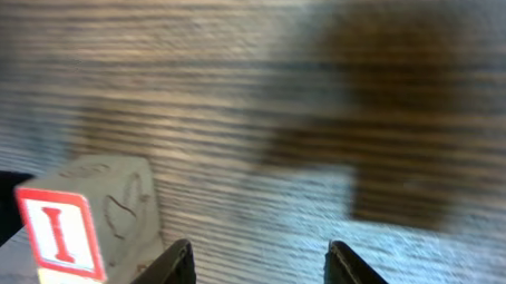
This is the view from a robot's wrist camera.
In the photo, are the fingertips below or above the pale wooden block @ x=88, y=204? below
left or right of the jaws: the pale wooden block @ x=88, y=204 left
